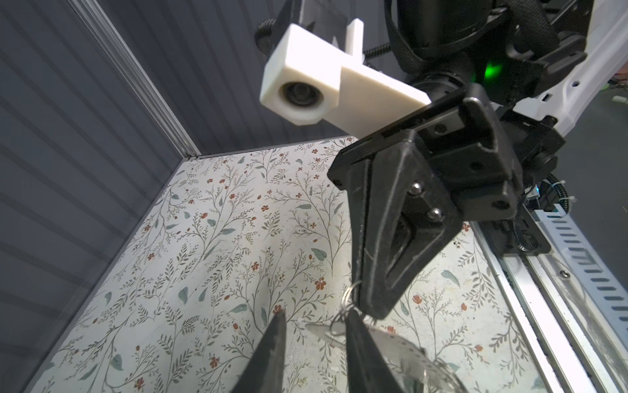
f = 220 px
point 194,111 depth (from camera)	65.9 cm
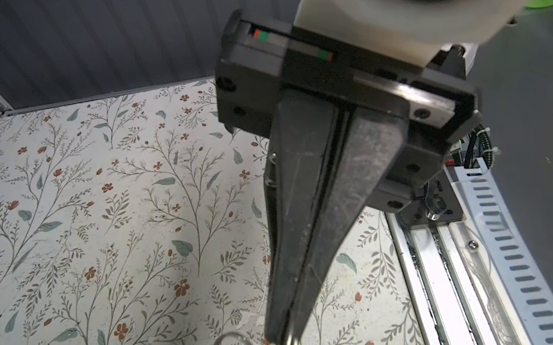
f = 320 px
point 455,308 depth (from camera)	32.0 cm
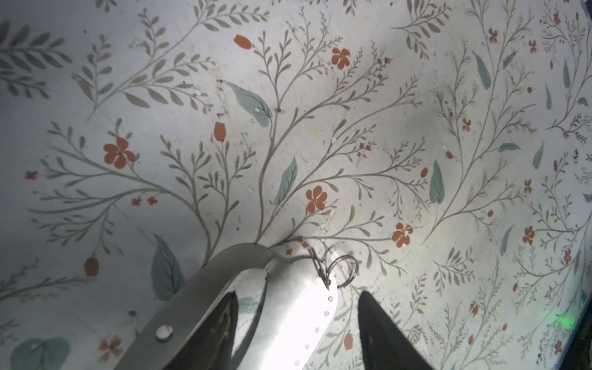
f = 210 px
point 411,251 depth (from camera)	16.0 cm
